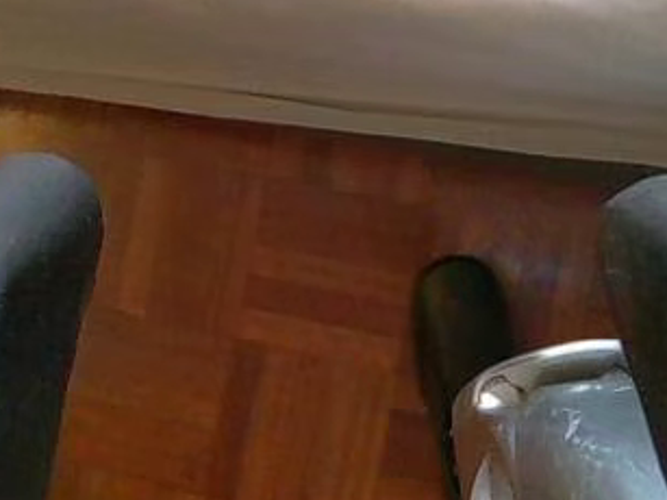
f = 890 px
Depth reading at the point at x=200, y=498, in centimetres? 72.1 centimeters or so.
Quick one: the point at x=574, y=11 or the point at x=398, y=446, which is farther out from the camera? The farther one is the point at x=398, y=446.
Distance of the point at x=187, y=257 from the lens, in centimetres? 70.6 centimeters, roughly.
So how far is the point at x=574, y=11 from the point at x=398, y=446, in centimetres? Around 49.1 centimeters.
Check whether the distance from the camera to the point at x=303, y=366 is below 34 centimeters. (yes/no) no
